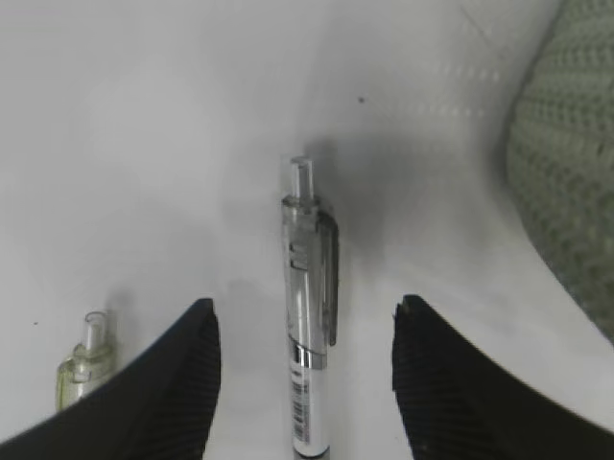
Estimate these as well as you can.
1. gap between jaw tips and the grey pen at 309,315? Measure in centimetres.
Approximately 1.5 cm
